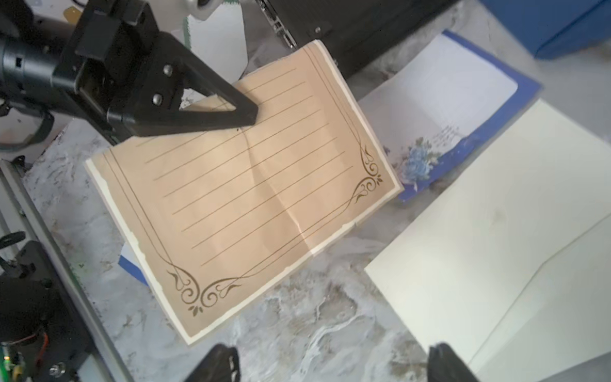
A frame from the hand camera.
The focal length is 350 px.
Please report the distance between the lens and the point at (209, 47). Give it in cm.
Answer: Maybe 49.8 centimetres.
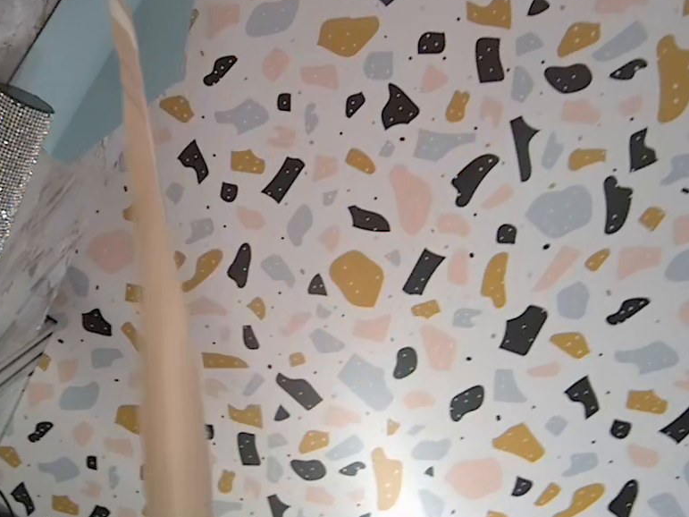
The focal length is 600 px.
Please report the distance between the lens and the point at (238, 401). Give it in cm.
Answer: Maybe 74.3 centimetres.
